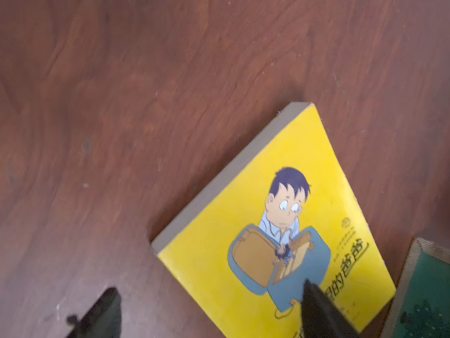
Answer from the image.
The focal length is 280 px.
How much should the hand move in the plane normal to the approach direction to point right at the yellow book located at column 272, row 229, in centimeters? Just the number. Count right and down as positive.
4.1, 6.2
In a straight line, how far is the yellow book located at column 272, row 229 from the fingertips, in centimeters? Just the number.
11.5
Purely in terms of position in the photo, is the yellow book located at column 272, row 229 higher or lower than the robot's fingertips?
higher
